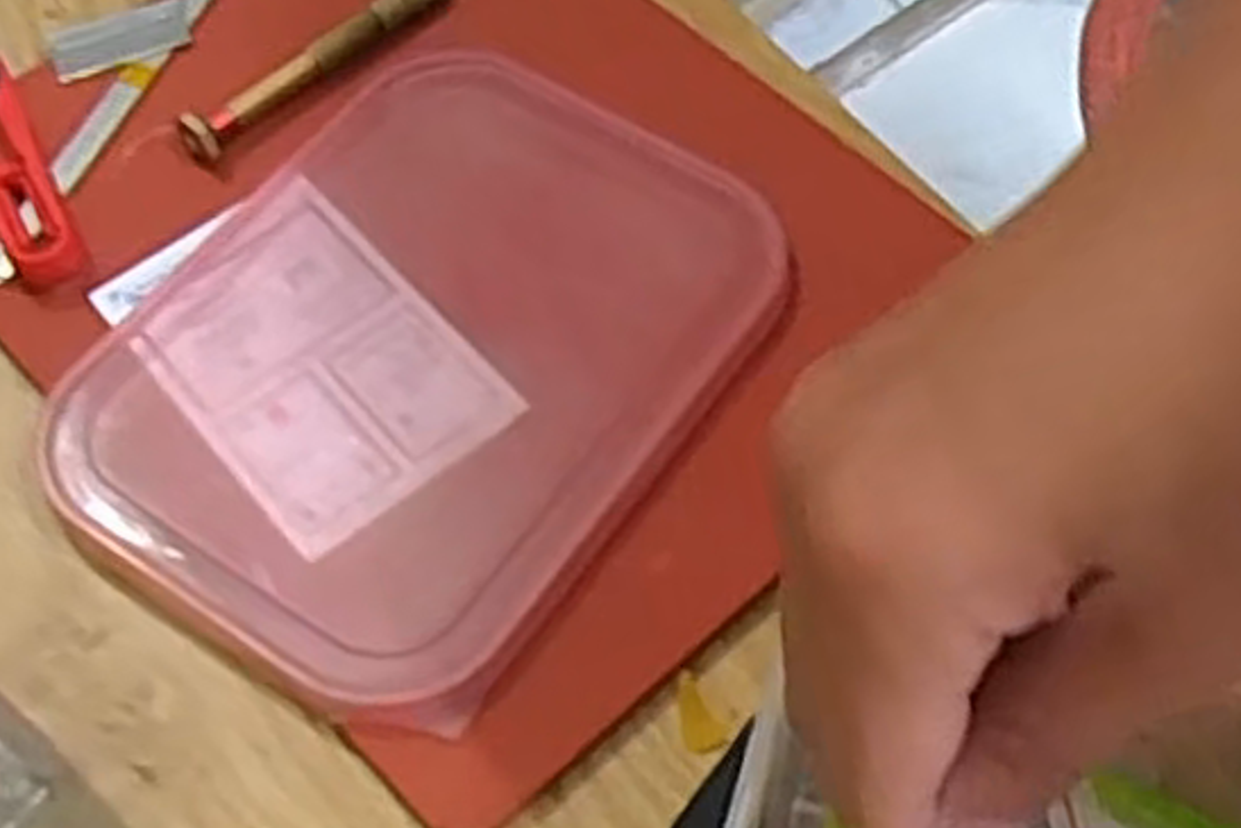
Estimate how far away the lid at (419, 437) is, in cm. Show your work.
Edge pixels: (618, 115), (210, 641)
Real size ≈ 16.4 cm
Size in pixels = √((618 − 210)² + (641 − 115)²) = 666 px
Focal length ≈ 1570 px
Depth = focal length × real size ÷ size in pixels = 1570 × 16.4 ÷ 666 = 38.7 cm
